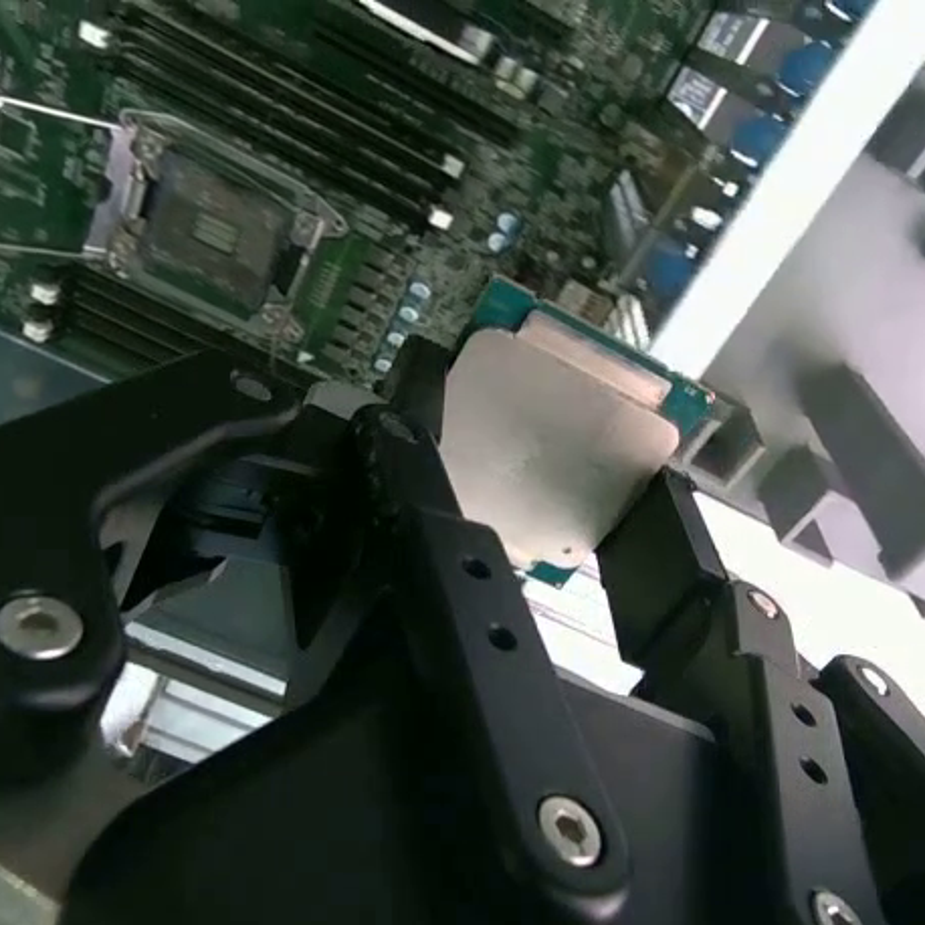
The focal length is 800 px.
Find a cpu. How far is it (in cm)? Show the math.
Position in the image: (560, 457)
Edges: (445, 384), (637, 493)
Apparent size = √((637 - 445)² + (493 - 384)²) = 221 px
Physical size ≈ 4.1 cm
Distance = focal length × physical size / apparent size = 800 × 4.1 / 221 = 14.8 cm
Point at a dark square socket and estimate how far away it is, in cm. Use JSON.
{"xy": [207, 211], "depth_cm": 34.9}
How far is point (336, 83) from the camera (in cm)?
32.0
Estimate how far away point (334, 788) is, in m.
0.065
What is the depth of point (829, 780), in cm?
8.3
